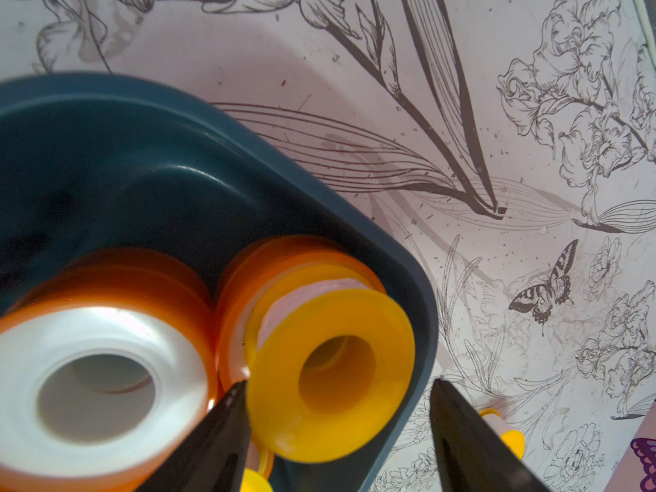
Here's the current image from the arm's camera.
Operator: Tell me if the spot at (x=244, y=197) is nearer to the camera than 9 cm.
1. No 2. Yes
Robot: 1.
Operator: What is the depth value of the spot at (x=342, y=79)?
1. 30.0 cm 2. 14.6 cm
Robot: 2.
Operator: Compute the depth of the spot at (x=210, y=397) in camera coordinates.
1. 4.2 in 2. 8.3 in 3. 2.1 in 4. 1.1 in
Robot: 1.
